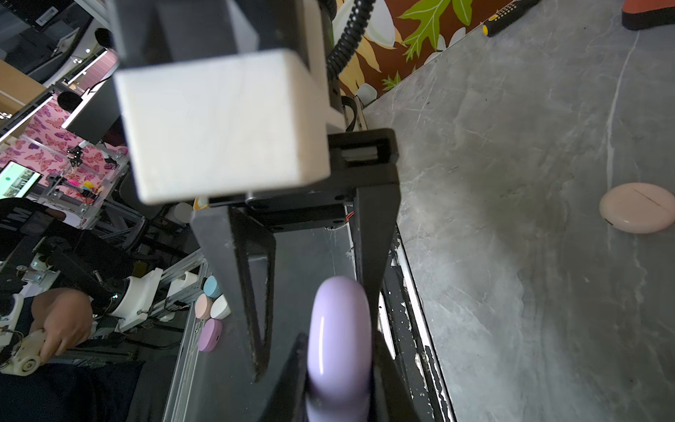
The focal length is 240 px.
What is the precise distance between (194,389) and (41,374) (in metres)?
0.533

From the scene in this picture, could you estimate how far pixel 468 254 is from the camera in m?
0.331

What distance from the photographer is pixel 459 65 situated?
49.4 centimetres

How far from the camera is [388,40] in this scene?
569 millimetres

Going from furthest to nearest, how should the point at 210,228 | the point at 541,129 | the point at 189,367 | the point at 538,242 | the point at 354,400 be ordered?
1. the point at 189,367
2. the point at 541,129
3. the point at 538,242
4. the point at 210,228
5. the point at 354,400

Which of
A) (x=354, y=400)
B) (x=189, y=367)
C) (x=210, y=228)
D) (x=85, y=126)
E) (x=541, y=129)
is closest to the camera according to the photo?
(x=354, y=400)

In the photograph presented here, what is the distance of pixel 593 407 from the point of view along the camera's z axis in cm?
22.0

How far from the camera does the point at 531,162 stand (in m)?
0.336

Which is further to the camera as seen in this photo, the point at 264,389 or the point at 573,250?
the point at 264,389

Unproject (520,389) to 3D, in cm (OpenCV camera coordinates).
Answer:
(18.0, 16.4, 24.9)

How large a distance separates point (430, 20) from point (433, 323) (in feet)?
1.933

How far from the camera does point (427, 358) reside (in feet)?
1.002

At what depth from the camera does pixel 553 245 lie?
0.284 metres

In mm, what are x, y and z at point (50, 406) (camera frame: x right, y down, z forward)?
(-718, 454, 599)

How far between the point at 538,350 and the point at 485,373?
56mm

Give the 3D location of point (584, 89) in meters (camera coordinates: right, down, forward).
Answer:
(0.335, -0.154, 0.339)

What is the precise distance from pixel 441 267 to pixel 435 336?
0.083 metres

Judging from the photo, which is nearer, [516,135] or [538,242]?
[538,242]

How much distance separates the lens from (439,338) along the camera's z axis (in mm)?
307

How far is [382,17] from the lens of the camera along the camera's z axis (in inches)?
21.02

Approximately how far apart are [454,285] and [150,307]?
0.854 meters

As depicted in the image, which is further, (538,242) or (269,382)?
(269,382)

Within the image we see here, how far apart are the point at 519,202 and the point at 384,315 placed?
228mm
